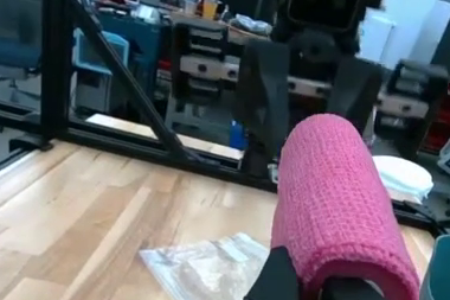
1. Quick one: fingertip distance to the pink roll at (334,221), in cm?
2.0 centimeters.
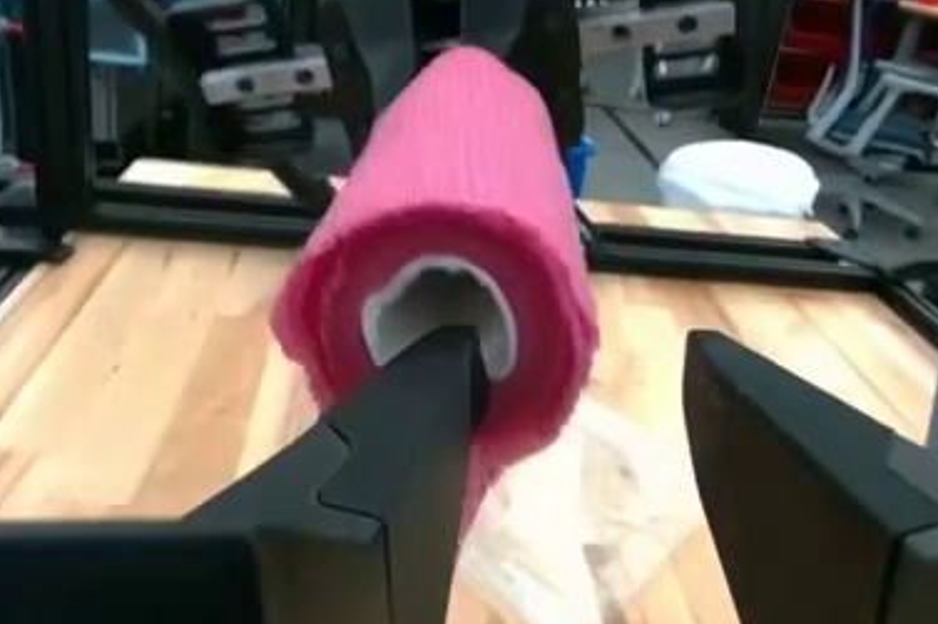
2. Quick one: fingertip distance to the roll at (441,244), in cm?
2.7 centimeters.
